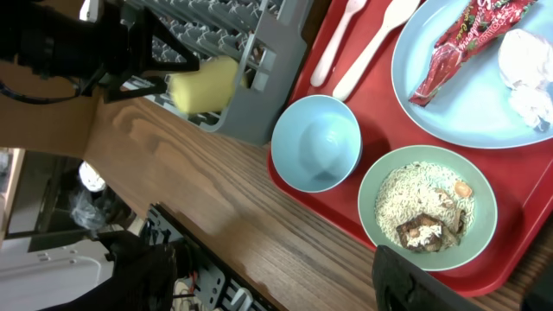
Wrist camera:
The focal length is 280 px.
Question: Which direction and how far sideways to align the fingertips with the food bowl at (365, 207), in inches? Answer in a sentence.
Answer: The off-center distance of the food bowl at (365, 207) from the gripper centerline is 3.9 in to the right.

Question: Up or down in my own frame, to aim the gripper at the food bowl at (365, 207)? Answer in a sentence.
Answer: In the gripper's frame, the vertical direction toward the food bowl at (365, 207) is down.

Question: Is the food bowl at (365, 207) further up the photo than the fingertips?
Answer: Yep.

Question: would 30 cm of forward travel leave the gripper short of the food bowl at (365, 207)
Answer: Nope

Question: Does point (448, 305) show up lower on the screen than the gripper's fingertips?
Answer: Yep.

